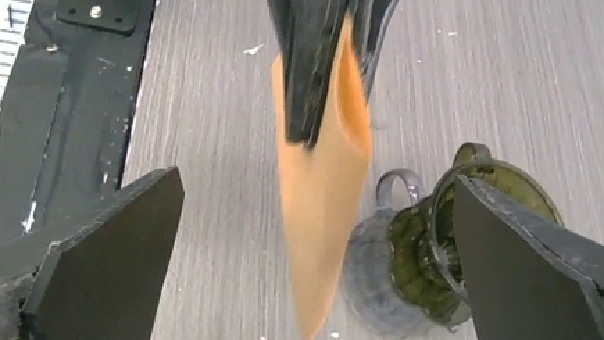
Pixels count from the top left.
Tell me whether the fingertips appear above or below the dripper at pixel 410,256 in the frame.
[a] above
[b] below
[a]
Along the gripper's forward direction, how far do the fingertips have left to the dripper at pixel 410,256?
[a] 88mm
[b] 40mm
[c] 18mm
[a]
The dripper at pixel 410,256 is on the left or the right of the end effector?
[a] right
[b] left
[a]
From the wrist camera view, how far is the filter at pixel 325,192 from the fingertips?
4mm
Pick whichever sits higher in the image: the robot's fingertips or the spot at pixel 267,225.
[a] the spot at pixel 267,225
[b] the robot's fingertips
[b]
